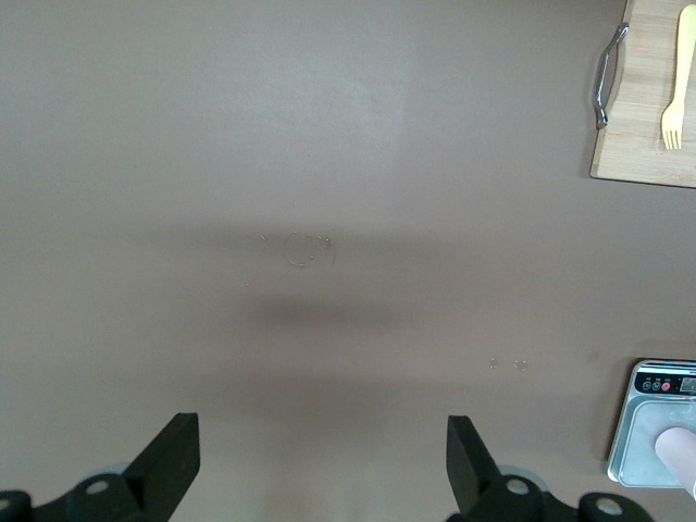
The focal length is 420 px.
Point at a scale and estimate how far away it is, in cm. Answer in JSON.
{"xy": [642, 436], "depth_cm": 60.4}
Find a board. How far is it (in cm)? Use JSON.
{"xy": [642, 131], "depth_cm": 52.0}
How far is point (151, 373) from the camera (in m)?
0.575
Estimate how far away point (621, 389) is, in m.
0.622
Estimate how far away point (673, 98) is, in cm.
50.7
